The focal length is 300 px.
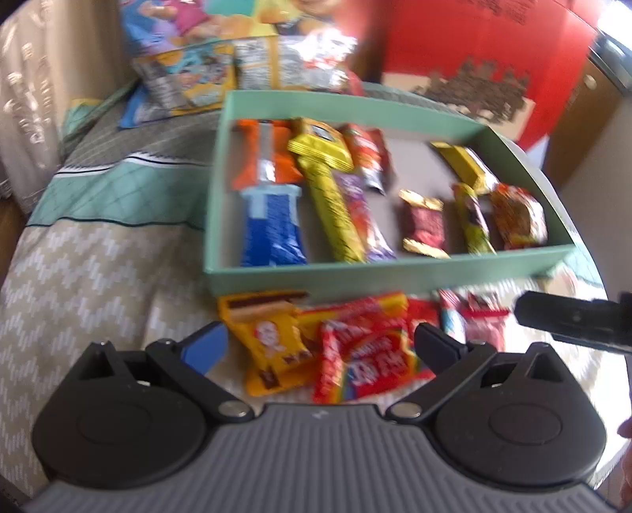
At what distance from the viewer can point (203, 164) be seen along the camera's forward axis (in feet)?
0.949

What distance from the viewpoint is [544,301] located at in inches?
5.01

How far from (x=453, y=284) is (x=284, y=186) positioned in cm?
17.9

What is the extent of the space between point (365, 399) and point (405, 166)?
27.1cm

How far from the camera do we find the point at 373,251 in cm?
24.2

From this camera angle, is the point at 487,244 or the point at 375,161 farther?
the point at 375,161

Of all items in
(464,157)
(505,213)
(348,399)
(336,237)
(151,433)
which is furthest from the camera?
(464,157)

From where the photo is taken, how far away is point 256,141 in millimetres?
288

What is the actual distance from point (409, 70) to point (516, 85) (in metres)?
0.239

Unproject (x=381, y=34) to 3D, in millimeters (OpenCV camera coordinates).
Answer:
(101, -350, 368)

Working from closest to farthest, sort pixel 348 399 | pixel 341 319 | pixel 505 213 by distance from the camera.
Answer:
pixel 348 399 < pixel 341 319 < pixel 505 213

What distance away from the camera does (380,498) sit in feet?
0.117

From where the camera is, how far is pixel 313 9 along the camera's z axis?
0.298 metres

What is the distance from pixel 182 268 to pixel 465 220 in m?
0.274

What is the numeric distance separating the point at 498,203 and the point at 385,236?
16.1 centimetres

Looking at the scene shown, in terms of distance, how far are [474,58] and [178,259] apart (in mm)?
550

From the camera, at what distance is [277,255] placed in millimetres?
223

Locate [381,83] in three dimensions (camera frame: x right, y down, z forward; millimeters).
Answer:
(109, -295, 440)

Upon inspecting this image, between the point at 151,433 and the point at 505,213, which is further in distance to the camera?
the point at 505,213

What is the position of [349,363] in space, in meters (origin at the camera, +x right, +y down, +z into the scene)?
(0.020, 0.072, 0.182)

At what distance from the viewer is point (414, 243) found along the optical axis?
26.0cm

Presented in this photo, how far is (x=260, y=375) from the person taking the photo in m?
0.177
